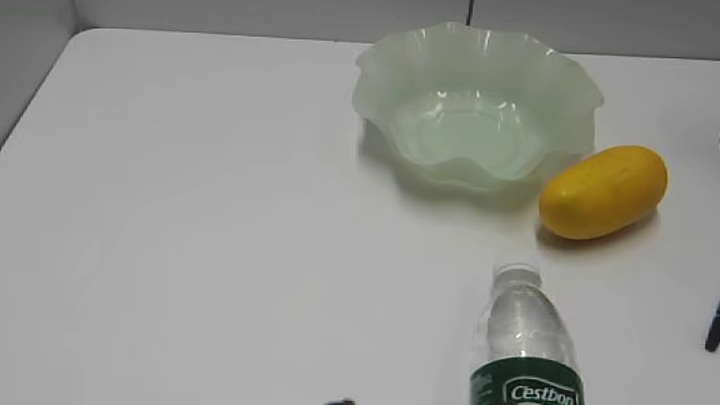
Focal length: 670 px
Prompt: Pushing it away from the image centre, which direction does the smooth yellow-orange mango go: right or left? Answer in JSON.
Response: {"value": "right"}

Prompt: Suppose the bottle at column 526, row 356 gets bumped rightward in the photo. Does that move it toward the centre? Answer in JSON.
Response: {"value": "no"}

Prompt: If I push the bottle at column 526, row 356 from its right side, will it move toward the centre or away from the centre of the photo? Answer in JSON.
Response: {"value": "toward the centre"}

Prompt: Swinging the camera right or left would put the smooth yellow-orange mango farther from the centre of view. Which is it? Answer in JSON.
Response: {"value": "left"}

